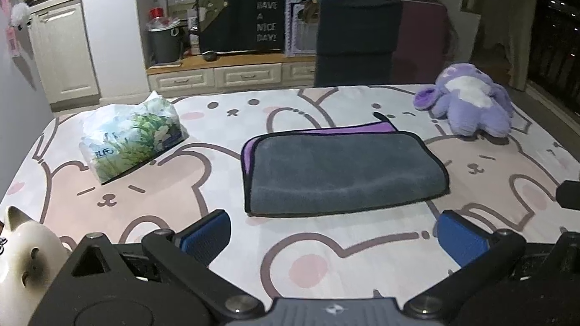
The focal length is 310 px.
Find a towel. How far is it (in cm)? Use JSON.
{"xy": [343, 169], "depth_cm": 47.7}
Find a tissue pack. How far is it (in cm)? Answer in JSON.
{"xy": [133, 140], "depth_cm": 42.2}
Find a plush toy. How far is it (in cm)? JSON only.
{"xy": [469, 102], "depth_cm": 59.0}
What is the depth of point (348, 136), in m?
0.555
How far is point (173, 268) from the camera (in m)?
0.071
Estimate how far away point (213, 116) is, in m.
0.585
